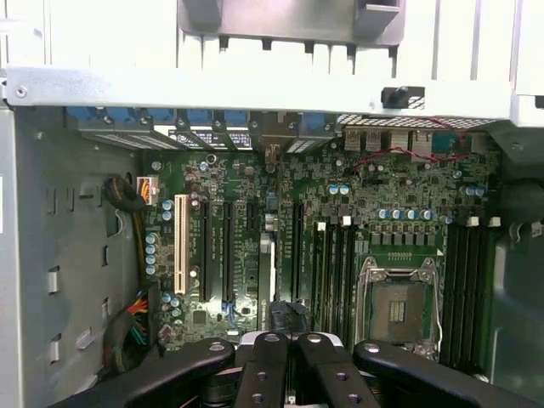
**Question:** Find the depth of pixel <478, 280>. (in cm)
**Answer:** 31 cm

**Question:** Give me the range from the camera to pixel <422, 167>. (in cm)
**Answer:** 30 cm

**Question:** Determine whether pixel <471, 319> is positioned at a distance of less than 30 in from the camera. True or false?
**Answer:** True

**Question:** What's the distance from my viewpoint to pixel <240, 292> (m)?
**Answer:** 0.30 m

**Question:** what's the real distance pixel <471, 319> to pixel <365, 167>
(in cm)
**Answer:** 18 cm

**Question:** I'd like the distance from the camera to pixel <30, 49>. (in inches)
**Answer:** 7 in

